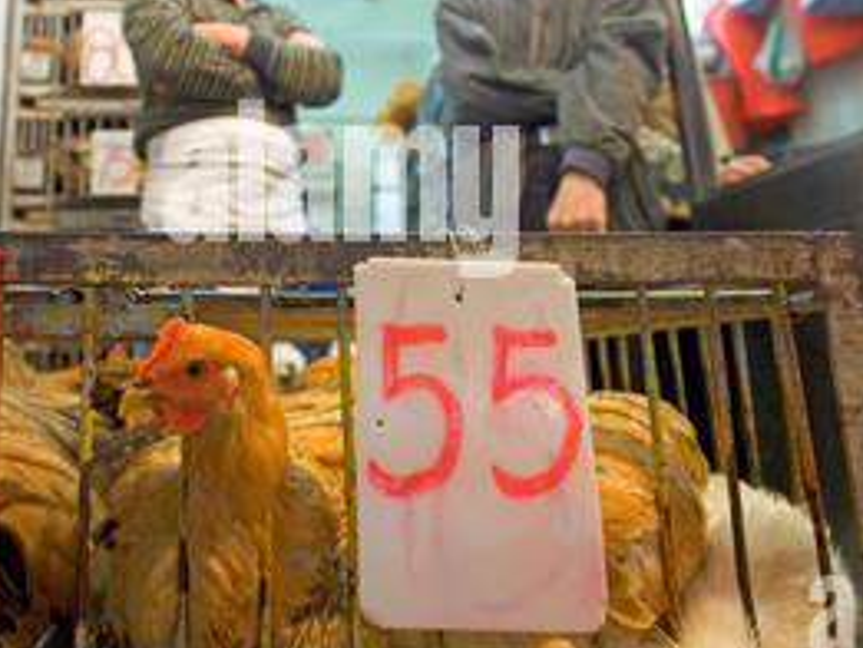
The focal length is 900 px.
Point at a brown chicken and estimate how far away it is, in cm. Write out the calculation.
Location: (312, 514)
Endpoints: (114, 507), (696, 567)
Size in the image = sqrt((696 - 114)^2 + (567 - 507)^2) = 585 px
Physical size: about 41.4 cm
Depth = focal length * physical size / size in the image = 900 * 41.4 / 585 = 63.7 cm
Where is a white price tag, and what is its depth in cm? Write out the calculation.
Location: (474, 451)
Endpoints: (451, 262), (497, 629)
Size in the image = sqrt((497 - 451)^2 + (629 - 262)^2) = 370 px
Physical size: about 20.1 cm
Depth = focal length * physical size / size in the image = 900 * 20.1 / 370 = 48.9 cm
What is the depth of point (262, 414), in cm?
63.4
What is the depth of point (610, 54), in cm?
111.5
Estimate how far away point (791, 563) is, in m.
0.664
